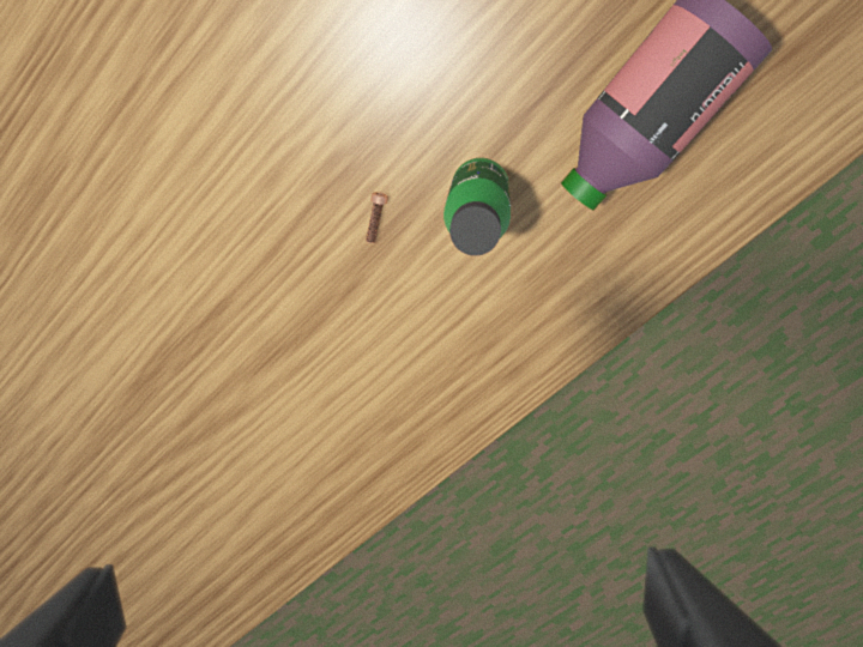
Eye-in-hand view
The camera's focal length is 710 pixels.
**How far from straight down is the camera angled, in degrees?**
about 24°

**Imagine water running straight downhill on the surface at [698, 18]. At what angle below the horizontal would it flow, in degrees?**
about 40°

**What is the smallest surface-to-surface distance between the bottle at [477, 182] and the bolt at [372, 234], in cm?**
about 5 cm

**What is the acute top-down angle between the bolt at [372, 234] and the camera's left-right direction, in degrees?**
about 77°

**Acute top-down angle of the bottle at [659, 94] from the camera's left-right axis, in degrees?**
about 54°

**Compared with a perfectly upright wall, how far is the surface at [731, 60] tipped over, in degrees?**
about 71°

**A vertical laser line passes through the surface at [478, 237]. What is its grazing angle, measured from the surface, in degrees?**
about 90°

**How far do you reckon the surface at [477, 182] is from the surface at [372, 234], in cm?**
about 12 cm

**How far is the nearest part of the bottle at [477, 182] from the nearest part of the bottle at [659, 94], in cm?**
about 4 cm

